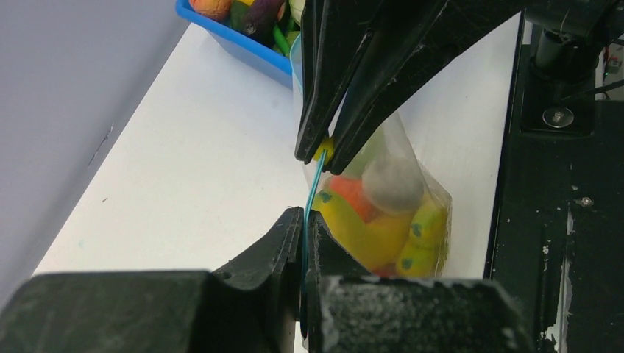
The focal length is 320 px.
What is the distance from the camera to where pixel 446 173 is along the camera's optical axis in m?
0.394

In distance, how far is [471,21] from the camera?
0.103 metres

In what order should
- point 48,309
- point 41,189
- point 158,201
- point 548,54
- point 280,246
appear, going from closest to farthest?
point 48,309 → point 280,246 → point 548,54 → point 158,201 → point 41,189

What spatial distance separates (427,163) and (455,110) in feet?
0.289

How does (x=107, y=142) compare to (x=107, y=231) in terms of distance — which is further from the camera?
(x=107, y=142)

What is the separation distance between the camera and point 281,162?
0.489m

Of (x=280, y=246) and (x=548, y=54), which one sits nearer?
(x=280, y=246)

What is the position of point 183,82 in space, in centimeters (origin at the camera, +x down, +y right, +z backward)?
(-20.6, -28.0, -67.1)

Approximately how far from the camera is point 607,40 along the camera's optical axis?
0.329m

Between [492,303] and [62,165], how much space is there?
30.79 inches

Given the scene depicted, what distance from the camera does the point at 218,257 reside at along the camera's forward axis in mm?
450

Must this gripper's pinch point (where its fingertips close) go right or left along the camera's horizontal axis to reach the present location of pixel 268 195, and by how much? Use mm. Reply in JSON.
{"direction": "left", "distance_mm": 66}

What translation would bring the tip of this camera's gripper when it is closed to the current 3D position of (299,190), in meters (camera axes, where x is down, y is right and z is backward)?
(-0.001, -0.019, -0.305)

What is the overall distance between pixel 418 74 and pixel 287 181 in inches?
14.20

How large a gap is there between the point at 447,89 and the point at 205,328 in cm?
47.9

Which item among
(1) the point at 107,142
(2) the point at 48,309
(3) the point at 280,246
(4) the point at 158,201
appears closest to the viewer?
(2) the point at 48,309

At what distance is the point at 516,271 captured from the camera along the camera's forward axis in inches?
12.73

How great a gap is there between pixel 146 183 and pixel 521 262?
57.8 cm

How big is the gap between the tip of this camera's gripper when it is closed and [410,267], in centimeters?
13.2

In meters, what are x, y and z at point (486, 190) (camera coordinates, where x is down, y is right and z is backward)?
(0.011, 0.198, -0.370)

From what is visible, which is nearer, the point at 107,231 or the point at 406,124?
the point at 406,124

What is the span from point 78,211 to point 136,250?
19.5cm

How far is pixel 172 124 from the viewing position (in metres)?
0.620

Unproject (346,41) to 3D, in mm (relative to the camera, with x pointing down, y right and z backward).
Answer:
(-51, 11, -116)

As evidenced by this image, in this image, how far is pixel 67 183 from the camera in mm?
630

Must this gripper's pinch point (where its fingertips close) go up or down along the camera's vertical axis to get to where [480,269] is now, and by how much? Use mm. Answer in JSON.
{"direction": "down", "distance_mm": 78}

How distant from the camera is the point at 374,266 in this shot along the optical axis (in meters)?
0.226
